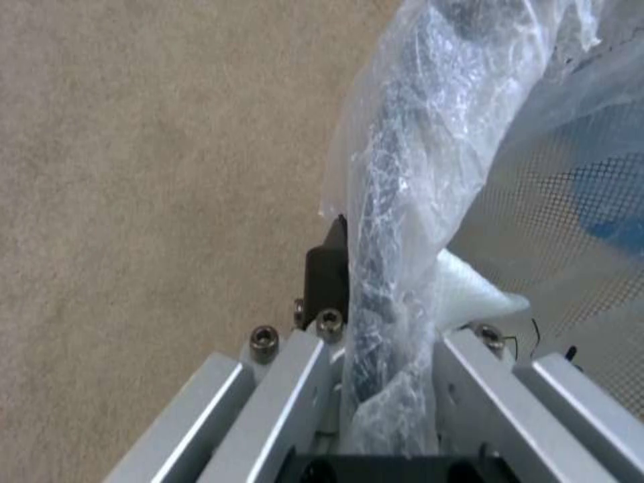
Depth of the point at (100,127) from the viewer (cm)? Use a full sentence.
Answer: The camera is separated from the point at (100,127) by 45.6 cm.
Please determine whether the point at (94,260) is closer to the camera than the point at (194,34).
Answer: yes
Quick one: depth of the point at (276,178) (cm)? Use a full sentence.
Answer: The point at (276,178) sits 48.3 cm from the camera.
